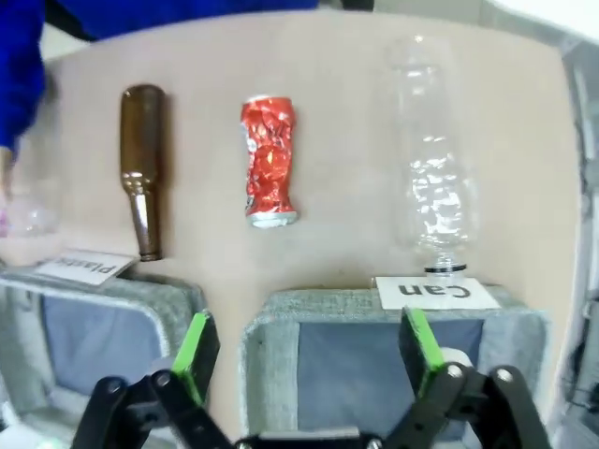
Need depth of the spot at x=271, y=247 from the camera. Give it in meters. 0.359 meters
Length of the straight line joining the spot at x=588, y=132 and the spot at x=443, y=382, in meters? 0.436 meters
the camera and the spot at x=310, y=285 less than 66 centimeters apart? yes
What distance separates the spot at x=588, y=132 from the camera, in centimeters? 31.4 centimeters
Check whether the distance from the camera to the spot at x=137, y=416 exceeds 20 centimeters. no
